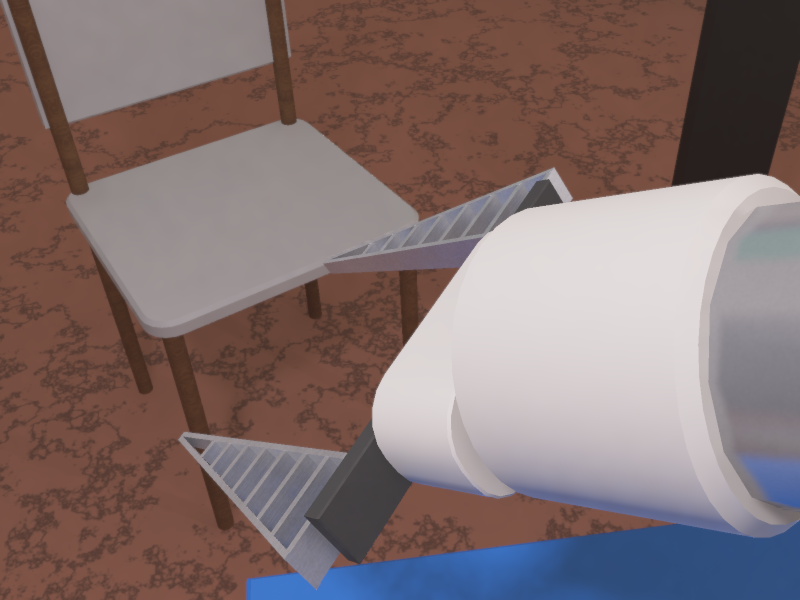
the depth at the point at 422,271 (cm)? Tell me briefly.
Seen from the camera, the point at 422,271 lies at a depth of 193.0 centimeters.
the depth at the point at 286,550 (cm)? Tell me briefly.
The point at 286,550 has a depth from the camera of 20.8 centimeters.
Give me the depth of the point at 636,377. (in cm) Tell me briefly.
In this image, the depth of the point at 636,377 is roughly 15.7 centimeters.
